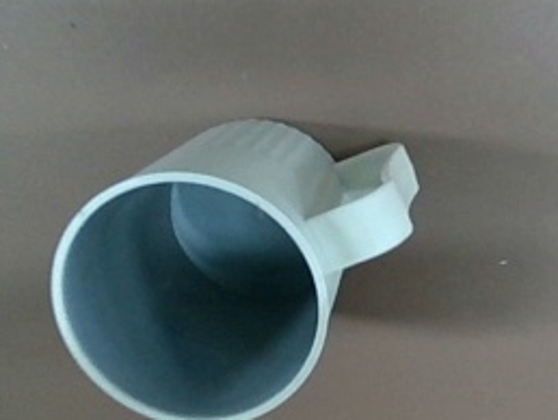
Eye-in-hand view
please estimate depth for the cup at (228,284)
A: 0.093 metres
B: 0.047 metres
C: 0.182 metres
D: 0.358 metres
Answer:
D
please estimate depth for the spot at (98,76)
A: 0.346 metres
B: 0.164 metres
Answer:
A
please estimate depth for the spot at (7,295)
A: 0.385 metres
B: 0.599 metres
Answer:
A
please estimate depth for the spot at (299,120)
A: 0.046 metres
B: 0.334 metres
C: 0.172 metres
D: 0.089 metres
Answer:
B
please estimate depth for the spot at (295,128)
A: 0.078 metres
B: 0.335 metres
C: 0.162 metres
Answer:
B
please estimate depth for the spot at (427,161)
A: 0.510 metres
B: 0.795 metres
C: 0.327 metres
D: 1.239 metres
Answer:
C
